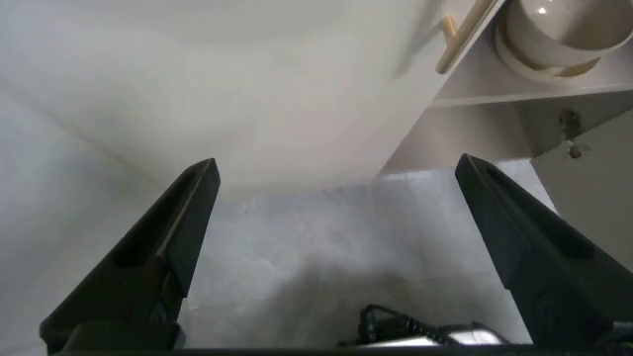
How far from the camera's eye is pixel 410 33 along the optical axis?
28.6 cm

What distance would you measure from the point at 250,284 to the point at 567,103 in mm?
783

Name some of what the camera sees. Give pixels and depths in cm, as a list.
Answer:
- floor (326,246): 78.9 cm

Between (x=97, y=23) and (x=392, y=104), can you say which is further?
(x=392, y=104)

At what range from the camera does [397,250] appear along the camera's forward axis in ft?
2.603

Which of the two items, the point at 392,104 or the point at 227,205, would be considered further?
the point at 227,205

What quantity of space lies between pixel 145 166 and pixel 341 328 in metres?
0.536

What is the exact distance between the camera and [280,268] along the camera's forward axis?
30.19 inches

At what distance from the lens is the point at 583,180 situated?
648mm

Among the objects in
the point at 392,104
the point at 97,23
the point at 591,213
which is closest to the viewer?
the point at 97,23

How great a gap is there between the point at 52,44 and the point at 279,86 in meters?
0.192

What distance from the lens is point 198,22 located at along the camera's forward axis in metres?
0.247

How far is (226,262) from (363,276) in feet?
1.075

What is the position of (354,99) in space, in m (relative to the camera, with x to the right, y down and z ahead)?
(0.046, -0.100, 0.390)

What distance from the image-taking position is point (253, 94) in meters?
0.354

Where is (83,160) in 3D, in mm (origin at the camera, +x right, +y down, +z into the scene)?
(-286, -26, 393)

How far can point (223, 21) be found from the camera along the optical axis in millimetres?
250

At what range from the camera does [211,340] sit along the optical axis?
713mm
